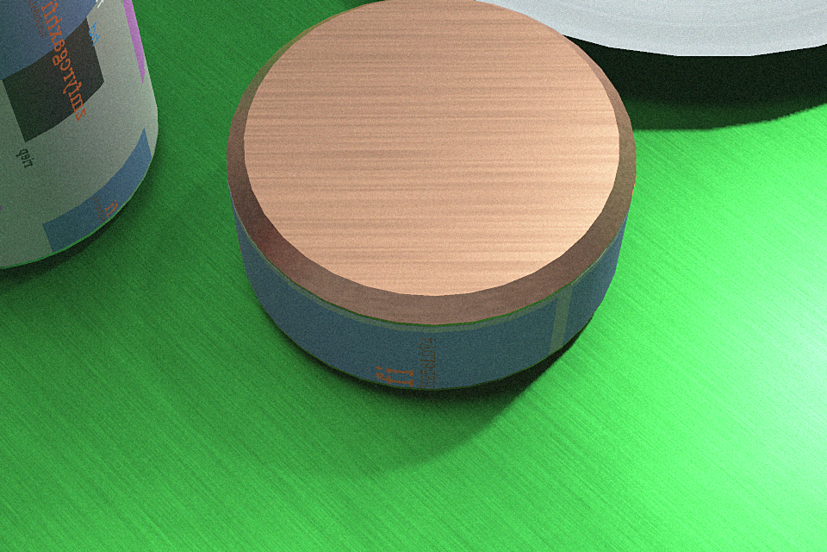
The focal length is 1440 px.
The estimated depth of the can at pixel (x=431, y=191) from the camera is 11.3 inches.
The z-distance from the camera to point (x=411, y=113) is 11.7 inches.
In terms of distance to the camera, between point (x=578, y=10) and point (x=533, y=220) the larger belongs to point (x=578, y=10).
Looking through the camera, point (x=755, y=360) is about 12.1 inches away.
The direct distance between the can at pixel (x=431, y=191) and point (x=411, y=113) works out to 0.8 inches.
